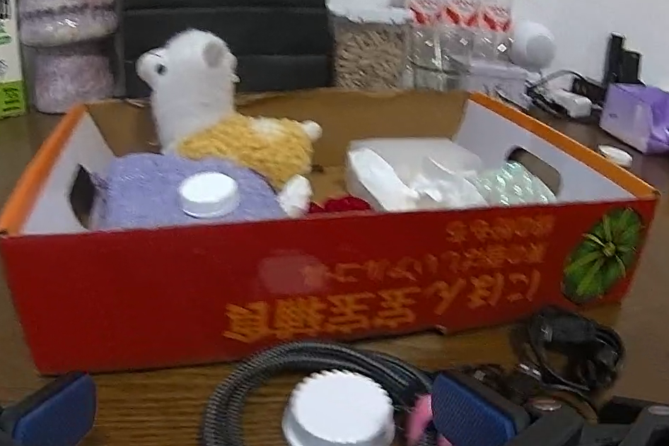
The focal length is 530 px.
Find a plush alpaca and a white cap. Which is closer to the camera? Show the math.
Plush alpaca: at (213, 104), depth ~ 34.2 cm
White cap: at (336, 430), depth ~ 18.0 cm
Depths: 18.0 < 34.2
Closer to the camera: white cap
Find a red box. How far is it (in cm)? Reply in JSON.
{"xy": [269, 280], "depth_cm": 20.9}
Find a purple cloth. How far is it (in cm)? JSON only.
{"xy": [157, 192], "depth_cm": 29.6}
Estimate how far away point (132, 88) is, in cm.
63.8
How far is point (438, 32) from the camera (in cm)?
66.9
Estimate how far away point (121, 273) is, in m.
0.197
